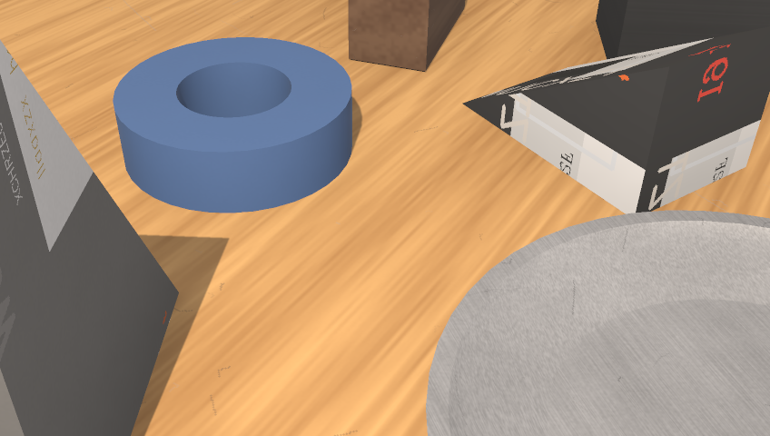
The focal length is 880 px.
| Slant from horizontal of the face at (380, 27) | 90° |
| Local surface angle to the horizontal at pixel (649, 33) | 90° |
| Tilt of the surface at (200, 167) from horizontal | 90° |
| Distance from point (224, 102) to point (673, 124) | 0.130 metres |
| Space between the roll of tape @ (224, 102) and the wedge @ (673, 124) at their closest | 0.039 metres |
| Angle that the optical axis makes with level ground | 37° |
